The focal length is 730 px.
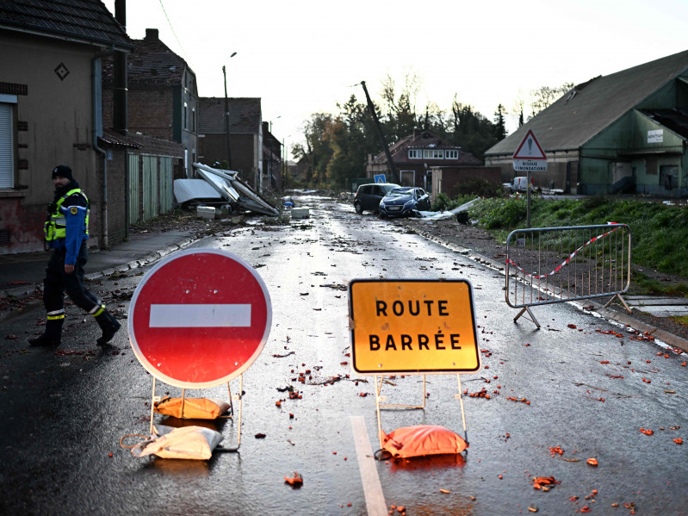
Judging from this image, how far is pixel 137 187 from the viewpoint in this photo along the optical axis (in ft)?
87.1

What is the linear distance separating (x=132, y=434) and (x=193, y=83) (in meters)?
48.6

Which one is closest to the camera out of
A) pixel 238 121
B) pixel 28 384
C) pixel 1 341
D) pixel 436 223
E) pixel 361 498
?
pixel 361 498

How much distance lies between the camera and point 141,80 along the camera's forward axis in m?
45.7

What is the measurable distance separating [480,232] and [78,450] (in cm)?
2307

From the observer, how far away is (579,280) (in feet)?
45.0

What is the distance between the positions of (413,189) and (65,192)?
106 ft

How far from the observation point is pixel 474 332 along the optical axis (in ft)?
19.3

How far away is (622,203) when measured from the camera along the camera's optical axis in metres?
20.6

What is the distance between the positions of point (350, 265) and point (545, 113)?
5808 cm

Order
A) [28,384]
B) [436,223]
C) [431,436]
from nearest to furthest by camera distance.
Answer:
[431,436], [28,384], [436,223]

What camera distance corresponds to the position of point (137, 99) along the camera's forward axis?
151 ft

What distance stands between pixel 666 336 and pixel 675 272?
234 inches

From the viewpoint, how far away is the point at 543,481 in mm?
4507

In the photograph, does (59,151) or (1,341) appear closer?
(1,341)

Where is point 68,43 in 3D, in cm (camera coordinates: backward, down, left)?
(-1673, -487, 626)

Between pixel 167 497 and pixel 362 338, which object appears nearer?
pixel 167 497

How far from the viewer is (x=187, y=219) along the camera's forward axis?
31.1 metres

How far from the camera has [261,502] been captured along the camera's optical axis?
13.9 feet

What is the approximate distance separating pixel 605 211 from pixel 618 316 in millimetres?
11660

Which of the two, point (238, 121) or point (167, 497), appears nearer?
point (167, 497)

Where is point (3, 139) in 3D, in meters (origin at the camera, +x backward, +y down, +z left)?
(-15.74, -2.52, 7.27)

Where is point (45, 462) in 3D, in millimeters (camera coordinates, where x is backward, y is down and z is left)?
(-4779, 1324, 1937)
